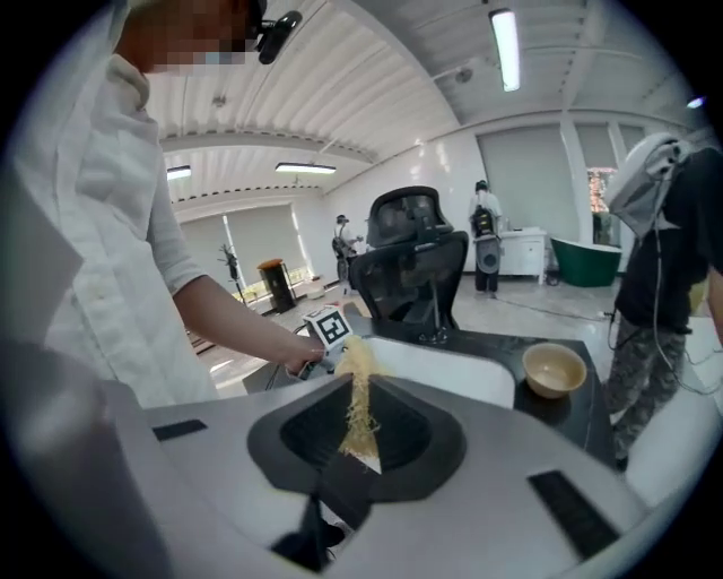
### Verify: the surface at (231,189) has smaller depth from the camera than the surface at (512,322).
no

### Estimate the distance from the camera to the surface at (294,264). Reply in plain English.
4.00 m, roughly.

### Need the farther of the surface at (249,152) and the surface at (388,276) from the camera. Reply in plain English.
That's the surface at (249,152).

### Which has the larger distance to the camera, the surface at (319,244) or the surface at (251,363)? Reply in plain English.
Farther: the surface at (319,244)

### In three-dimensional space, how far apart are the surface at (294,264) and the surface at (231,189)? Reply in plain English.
Close to 2.19 m.

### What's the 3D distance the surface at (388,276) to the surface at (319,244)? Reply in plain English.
I get 4.11 m.

